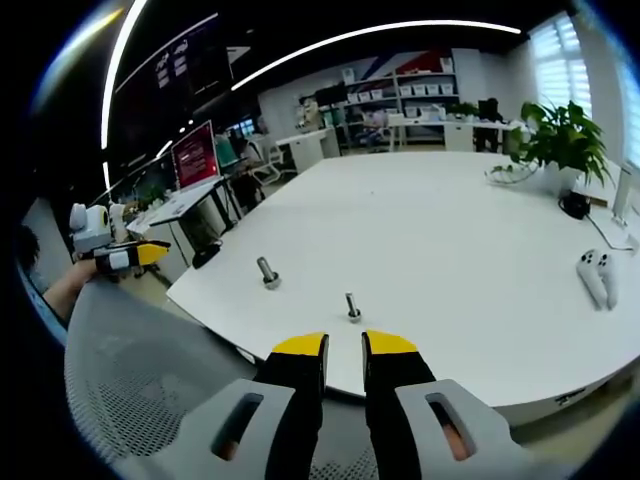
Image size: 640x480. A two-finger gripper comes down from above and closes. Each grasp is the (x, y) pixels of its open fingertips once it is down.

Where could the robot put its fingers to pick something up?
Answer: [[256, 280], [276, 260]]

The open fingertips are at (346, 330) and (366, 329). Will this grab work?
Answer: No

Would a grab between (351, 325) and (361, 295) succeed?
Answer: Yes

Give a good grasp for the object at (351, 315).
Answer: [[342, 313], [363, 307]]

